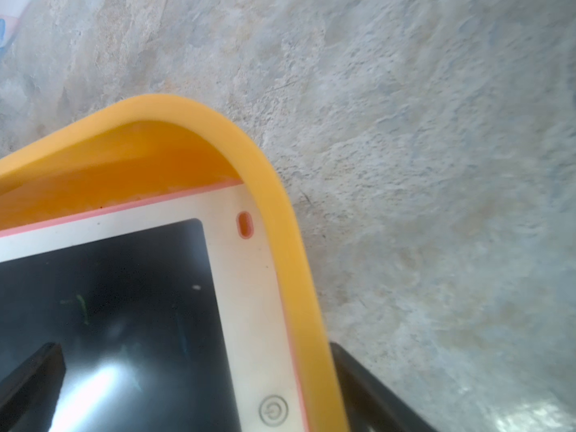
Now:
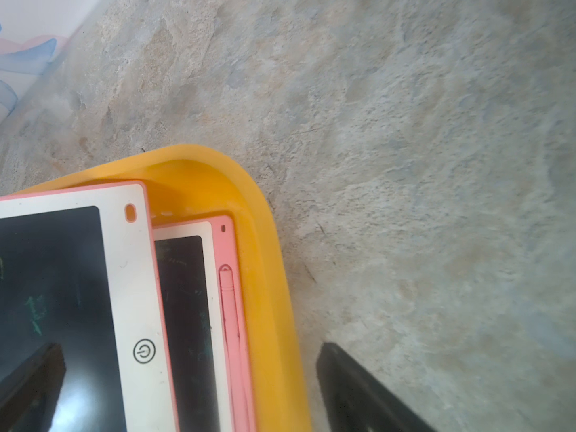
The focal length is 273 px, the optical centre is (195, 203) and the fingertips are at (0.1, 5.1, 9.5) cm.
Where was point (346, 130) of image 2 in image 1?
[328, 79]
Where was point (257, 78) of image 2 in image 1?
[223, 31]
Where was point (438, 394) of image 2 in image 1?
[453, 377]
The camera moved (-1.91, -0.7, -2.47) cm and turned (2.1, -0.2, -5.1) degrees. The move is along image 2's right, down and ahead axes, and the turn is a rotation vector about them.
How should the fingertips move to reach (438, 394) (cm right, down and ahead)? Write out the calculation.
Match in image 1: (453, 377)
Lens distortion: small, but non-square pixels can throw off triangulation
Depth ≈ 14.3 cm
Right of the camera ≈ 12.8 cm
Down from the camera ≈ 9.4 cm
From the fingertips = (right, down, depth) - fingertips = (12.8, 9.4, 14.3) - (0.1, 5.1, 9.5) = (12.7, 4.3, 4.8) cm
Between the fingers? no
